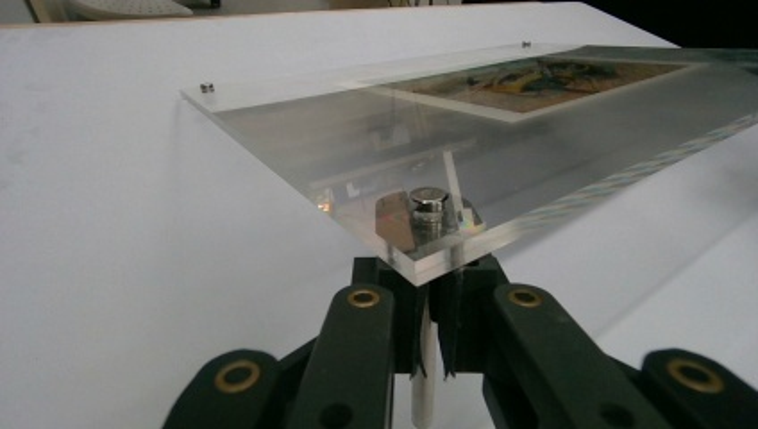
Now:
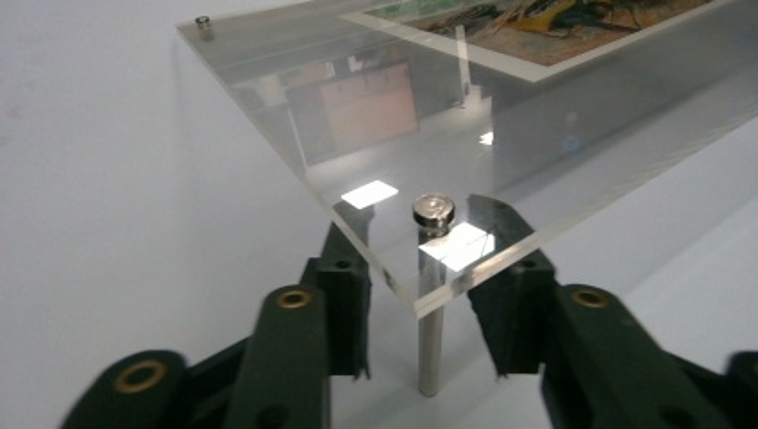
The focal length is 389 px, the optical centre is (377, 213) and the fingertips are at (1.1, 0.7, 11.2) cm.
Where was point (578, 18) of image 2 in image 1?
[545, 85]
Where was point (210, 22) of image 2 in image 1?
[213, 87]
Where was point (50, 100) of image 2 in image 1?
[52, 148]
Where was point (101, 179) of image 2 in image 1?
[96, 228]
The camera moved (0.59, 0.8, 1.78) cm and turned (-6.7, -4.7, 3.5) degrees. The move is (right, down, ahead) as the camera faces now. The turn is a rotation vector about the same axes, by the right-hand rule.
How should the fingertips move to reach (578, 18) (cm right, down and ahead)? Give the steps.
Same point in image 1: (545, 85)
Lens distortion: small
Corrected for the turn = (545, 85) rotated by (6.7, 4.7, -3.5) degrees = (584, 14)
Disparity in x = 584 - 578 = 6 px, too small to triangulate
Estimated depth ≈ 16.5 cm
Right of the camera = (x - centre x) * depth / focal length = (578 - 377) * 16.5 / 389 = 8.5 cm
Down from the camera = (y - centre y) * depth / focal length = (18 - 213) * 16.5 / 389 = -8.3 cm
Offset = (right, down, depth) - fingertips = (8.5, -8.3, 16.5) - (1.1, 0.7, 11.2) = (7.4, -9.0, 5.3) cm
If I closed now, would that point be between the fingertips? no
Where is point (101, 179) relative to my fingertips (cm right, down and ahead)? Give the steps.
Same point in image 1: (96, 228)
Lens distortion: small
Corrected for the turn = (96, 228) rotated by (6.7, 4.7, -3.5) degrees = (142, 198)
Disparity in x = 142 - 101 = 41 px
Pixels from centre = 142 - 377 = -235 px
Depth = (focal length * move right - pixels from centre * move ahead) / disparity = (389 * 0.59 - (-235) * 1.78) / 41 = (229.51 - (-418.3)) / 41 = 647.81 / 41 = 15.8 cm
Right of the camera ≈ -11.4 cm
Down from the camera ≈ -1.4 cm
Offset = (right, down, depth) - fingertips = (-11.4, -1.4, 15.8) - (1.1, 0.7, 11.2) = (-12.5, -2.1, 4.6) cm
If I closed now, would that point be between the fingertips? no
